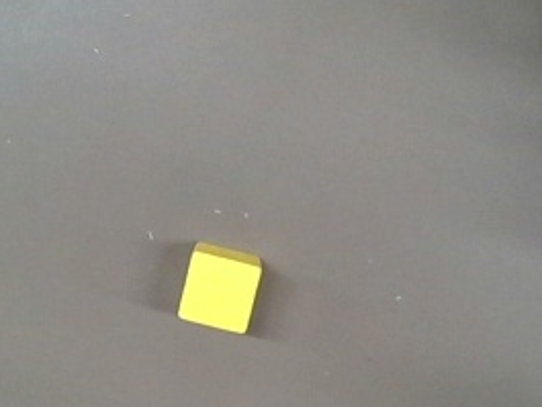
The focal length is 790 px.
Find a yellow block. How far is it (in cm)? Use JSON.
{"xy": [217, 297], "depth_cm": 55.5}
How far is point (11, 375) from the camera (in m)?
0.620
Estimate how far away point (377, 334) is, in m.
0.600
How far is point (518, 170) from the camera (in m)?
0.579
